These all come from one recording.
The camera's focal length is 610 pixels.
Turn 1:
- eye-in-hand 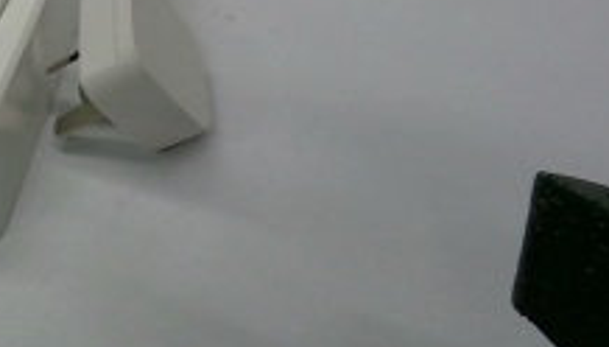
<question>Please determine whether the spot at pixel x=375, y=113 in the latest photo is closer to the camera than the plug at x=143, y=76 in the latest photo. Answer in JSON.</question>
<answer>{"value": false}</answer>
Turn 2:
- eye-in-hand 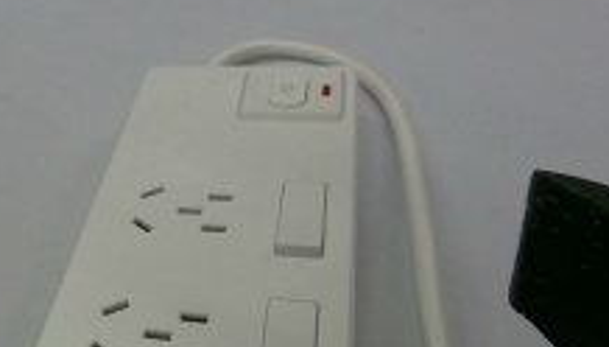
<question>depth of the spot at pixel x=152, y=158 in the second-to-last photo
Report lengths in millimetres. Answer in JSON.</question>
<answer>{"value_mm": 152}</answer>
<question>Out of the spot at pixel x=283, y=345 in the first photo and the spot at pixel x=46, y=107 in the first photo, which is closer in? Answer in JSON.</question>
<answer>{"value": "spot at pixel x=283, y=345 in the first photo"}</answer>
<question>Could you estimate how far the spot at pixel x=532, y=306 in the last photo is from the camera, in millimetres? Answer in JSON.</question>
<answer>{"value_mm": 102}</answer>
